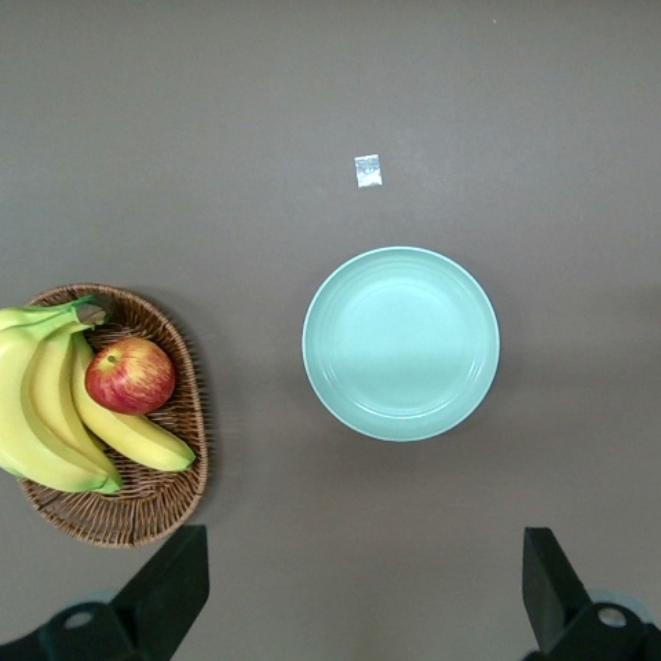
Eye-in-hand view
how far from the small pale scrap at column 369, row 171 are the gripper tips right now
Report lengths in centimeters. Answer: roughly 43.3cm
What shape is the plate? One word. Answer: Round
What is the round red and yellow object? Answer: It is an apple.
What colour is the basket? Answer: The basket is brown.
